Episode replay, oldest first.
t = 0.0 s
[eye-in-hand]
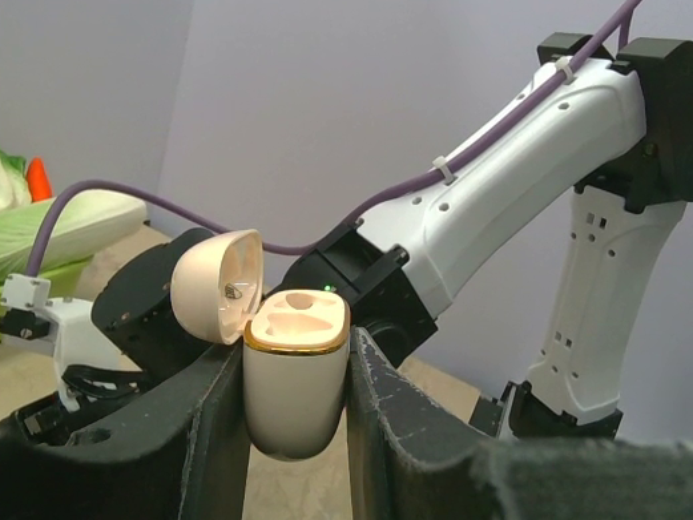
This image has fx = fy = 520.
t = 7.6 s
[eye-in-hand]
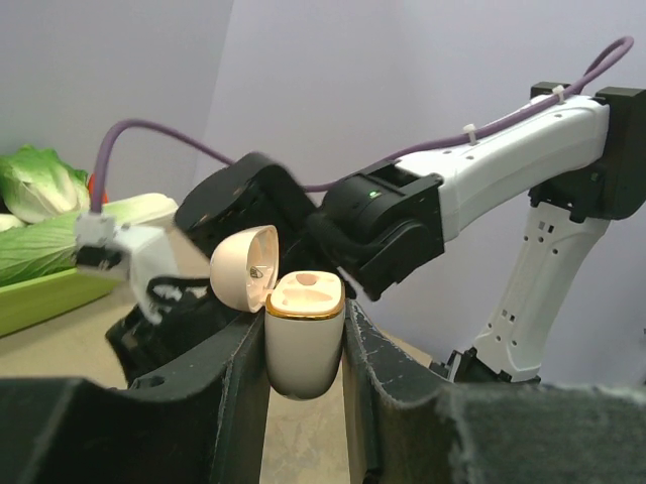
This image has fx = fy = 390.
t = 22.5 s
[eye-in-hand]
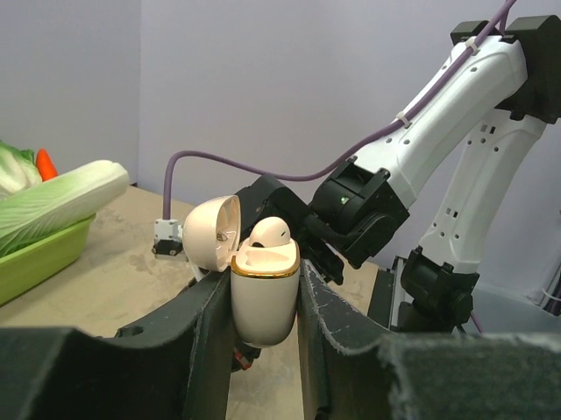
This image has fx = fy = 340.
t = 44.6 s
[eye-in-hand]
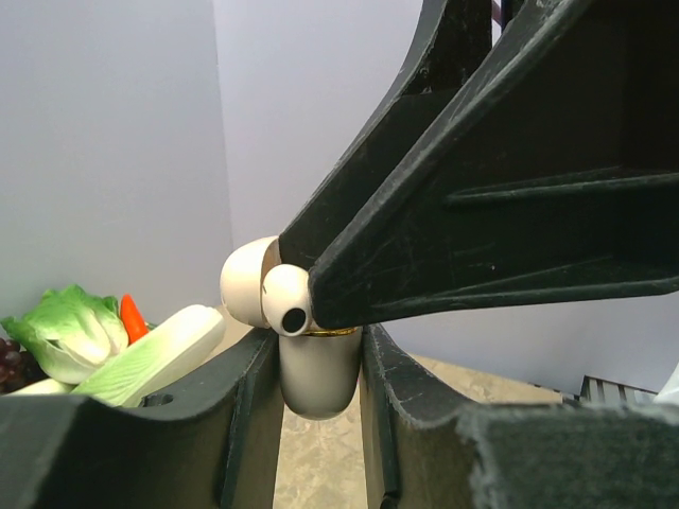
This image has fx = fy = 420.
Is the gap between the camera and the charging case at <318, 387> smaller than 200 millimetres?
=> Yes.
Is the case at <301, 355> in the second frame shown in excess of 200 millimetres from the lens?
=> No.
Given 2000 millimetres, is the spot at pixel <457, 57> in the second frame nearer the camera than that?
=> Yes.
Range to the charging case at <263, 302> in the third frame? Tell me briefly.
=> The charging case at <263, 302> in the third frame sits about 103 millimetres away.
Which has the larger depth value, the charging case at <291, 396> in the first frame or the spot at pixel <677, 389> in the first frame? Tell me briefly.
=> The more distant is the spot at pixel <677, 389> in the first frame.
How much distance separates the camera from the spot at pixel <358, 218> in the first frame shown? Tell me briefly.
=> The depth is 312 millimetres.
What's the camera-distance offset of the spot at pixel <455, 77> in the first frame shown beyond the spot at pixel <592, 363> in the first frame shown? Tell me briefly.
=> About 327 millimetres.
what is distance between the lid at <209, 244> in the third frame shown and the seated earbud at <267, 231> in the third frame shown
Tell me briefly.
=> roughly 31 millimetres
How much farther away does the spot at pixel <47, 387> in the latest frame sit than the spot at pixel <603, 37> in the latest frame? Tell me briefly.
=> The gap is 425 millimetres.
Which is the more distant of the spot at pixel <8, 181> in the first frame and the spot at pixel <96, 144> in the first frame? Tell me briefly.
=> The spot at pixel <96, 144> in the first frame, it's more distant.
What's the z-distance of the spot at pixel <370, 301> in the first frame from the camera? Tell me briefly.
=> 267 millimetres, roughly.
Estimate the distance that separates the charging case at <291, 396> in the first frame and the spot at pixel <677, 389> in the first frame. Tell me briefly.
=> It's about 763 millimetres.
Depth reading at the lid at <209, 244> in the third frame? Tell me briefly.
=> The camera is 101 millimetres from the lid at <209, 244> in the third frame.
